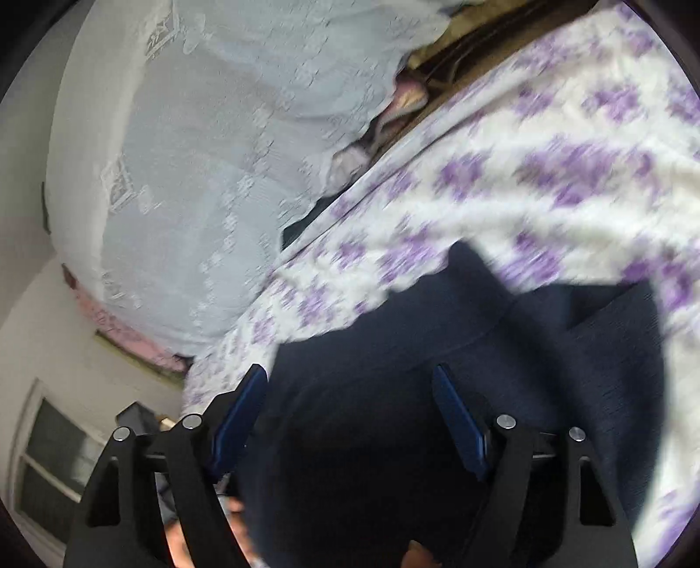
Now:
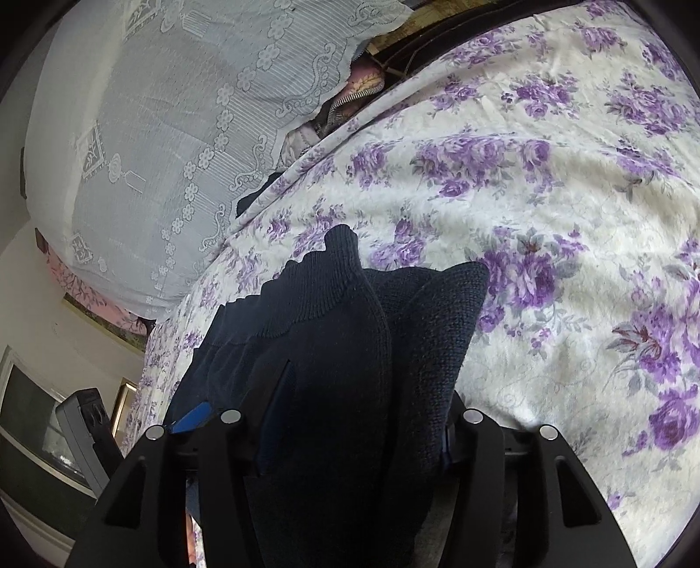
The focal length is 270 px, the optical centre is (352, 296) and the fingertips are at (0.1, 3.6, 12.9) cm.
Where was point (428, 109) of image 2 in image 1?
[510, 118]
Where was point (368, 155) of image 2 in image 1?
[460, 166]
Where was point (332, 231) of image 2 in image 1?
[459, 250]
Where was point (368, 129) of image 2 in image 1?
[447, 140]
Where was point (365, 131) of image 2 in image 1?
[444, 141]
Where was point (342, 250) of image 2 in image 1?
[482, 270]
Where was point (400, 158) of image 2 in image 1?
[503, 168]
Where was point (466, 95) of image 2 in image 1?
[546, 102]
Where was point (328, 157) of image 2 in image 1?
[402, 172]
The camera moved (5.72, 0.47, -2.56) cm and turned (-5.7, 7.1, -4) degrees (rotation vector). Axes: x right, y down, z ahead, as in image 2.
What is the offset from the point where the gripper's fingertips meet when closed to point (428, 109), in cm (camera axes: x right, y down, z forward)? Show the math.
Same point in image 1: (510, 118)
Lens distortion: too large to triangulate
Estimated depth ≈ 18.0 cm
Right of the camera ≈ 6.4 cm
Down from the camera ≈ -15.7 cm
Offset = (right, down, depth) − fingertips = (6.4, -15.7, 18.0) − (0.1, 3.6, 12.9) = (6.3, -19.3, 5.1) cm
Would the fingertips close on that exact spot? no
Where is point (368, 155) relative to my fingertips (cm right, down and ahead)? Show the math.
Same point in image 1: (460, 166)
Lens distortion: too large to triangulate
Estimated depth ≈ 21.3 cm
Right of the camera ≈ 1.4 cm
Down from the camera ≈ -12.4 cm
Offset = (right, down, depth) − fingertips = (1.4, -12.4, 21.3) − (0.1, 3.6, 12.9) = (1.3, -16.0, 8.4) cm
Would the fingertips close on that exact spot? no
